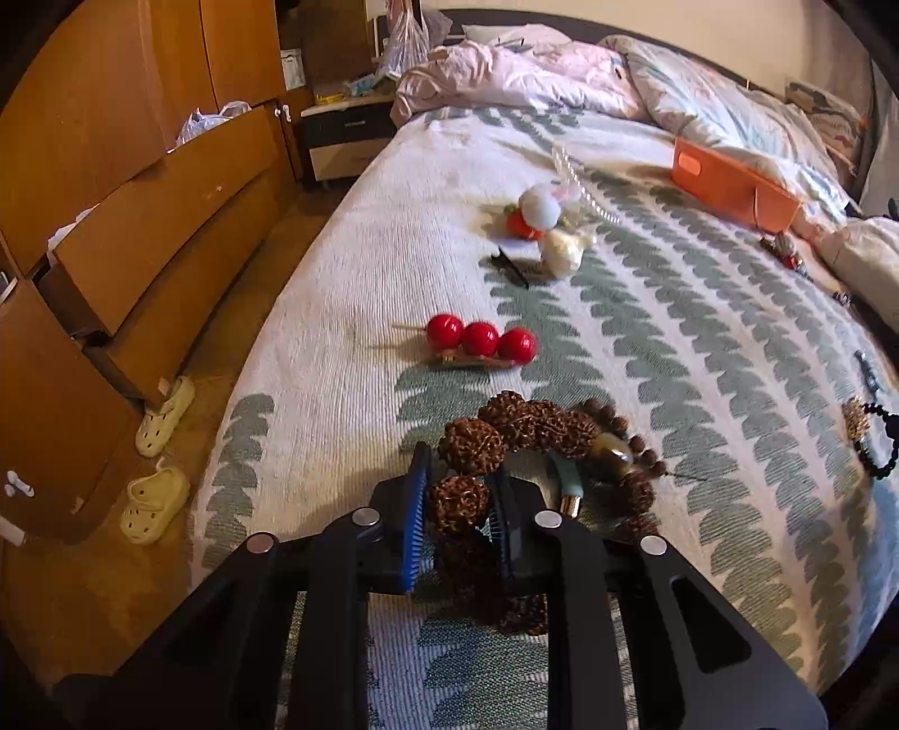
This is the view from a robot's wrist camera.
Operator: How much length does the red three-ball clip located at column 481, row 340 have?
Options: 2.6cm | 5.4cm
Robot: 5.4cm
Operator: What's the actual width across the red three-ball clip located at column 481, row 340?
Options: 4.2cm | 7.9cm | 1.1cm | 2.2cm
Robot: 2.2cm
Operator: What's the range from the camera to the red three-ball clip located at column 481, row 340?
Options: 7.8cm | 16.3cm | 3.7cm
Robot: 16.3cm
